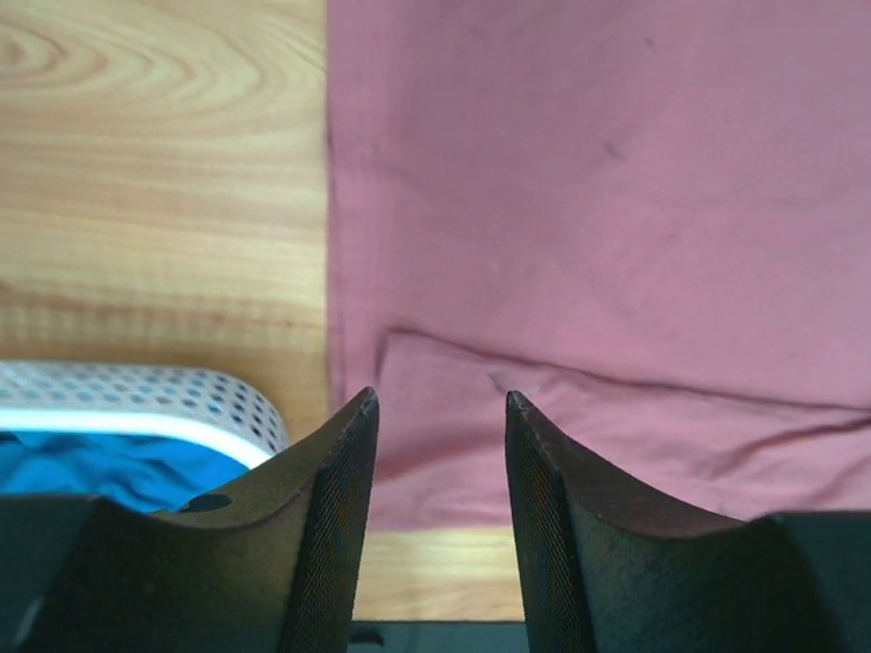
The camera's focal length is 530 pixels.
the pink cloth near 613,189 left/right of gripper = right
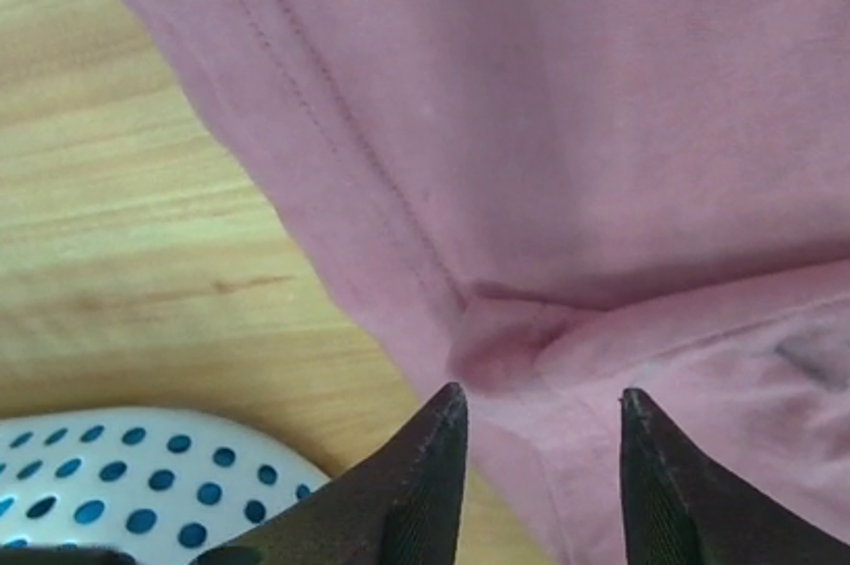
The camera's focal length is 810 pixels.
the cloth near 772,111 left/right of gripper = right
